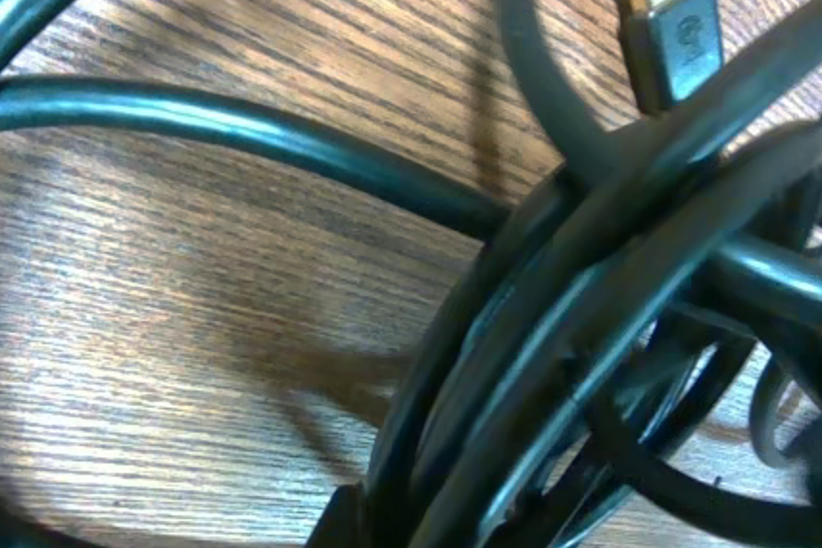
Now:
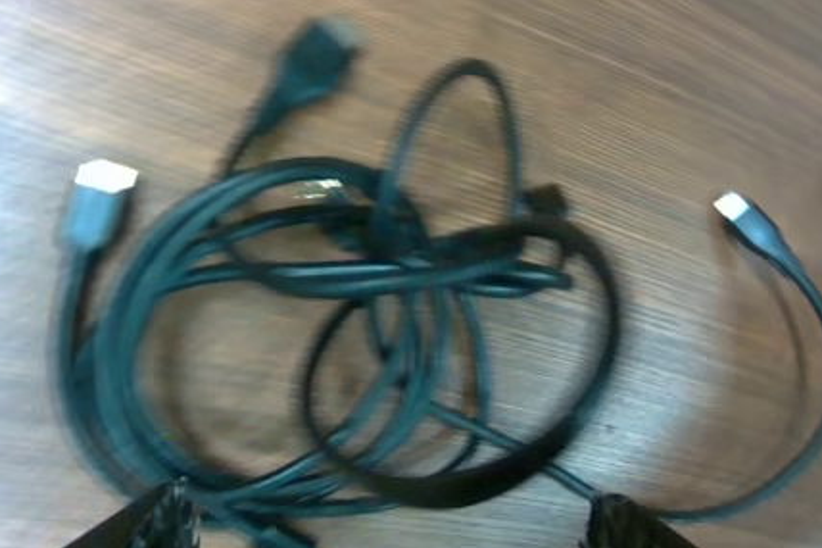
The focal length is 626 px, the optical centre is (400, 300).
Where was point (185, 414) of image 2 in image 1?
[8, 499]
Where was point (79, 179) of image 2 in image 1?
out of view
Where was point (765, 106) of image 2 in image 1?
out of view
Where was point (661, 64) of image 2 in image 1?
out of view
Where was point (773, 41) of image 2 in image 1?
out of view
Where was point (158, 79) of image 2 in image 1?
out of view
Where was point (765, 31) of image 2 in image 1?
out of view
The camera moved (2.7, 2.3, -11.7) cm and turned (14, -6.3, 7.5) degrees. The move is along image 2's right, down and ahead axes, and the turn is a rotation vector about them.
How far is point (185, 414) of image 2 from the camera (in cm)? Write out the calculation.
Same point in image 1: (8, 499)
Lens distortion: small
With the camera's turn undone = (8, 499) rotated by (-14, 6.3, -7.5) degrees = (97, 717)
Disparity in y = 717 − 414 = 303 px
Pixels from centre = 717 − 300 = 417 px
Depth = (focal length × move down − pixels from centre × move ahead) / disparity = (626 × 2.3 − 417 × (-11.7)) / 303 = (1439.8 − (-4878.9)) / 303 = 6318.7 / 303 = 20.9 cm
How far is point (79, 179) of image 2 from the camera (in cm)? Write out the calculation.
Same point in image 1: out of view, so can't triangulate
Depth by eye ≈ 19.4 cm
